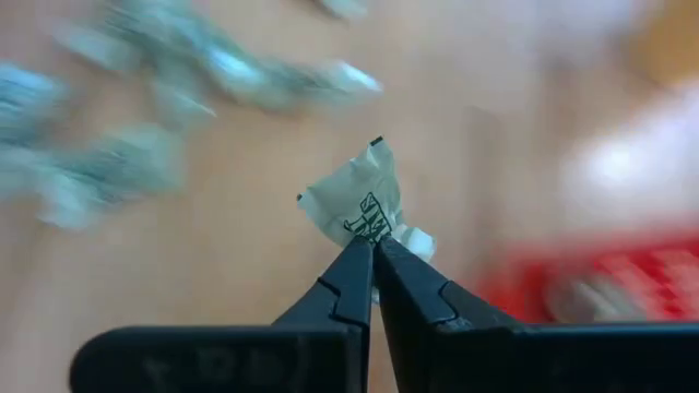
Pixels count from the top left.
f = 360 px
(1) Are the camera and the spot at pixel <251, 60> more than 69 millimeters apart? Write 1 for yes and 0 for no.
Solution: 1
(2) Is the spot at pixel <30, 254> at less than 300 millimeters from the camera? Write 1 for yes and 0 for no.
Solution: 1
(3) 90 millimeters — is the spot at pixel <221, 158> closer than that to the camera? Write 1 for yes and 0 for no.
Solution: 0
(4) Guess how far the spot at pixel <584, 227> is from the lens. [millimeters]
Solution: 193
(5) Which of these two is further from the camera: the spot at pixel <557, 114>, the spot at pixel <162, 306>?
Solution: spot at pixel <557, 114>
